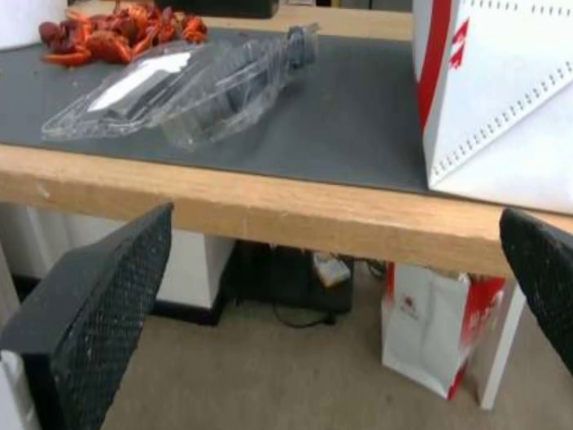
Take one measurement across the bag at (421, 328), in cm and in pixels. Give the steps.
Actual size ≈ 26.1 cm
Edges: (382, 322), (479, 339)
Size in pixels = √((479 - 382)² + (339 - 322)²) = 98 px
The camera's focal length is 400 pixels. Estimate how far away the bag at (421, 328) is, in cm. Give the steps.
Depth = focal length · actual size / size in pixels = 400 · 26.1 / 98 = 106.5 cm
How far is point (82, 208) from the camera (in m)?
0.297
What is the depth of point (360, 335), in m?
1.278
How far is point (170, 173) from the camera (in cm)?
30.2
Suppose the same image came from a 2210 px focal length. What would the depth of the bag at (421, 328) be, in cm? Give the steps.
Depth = focal length · actual size / size in pixels = 2210 · 26.1 / 98 = 588.6 cm
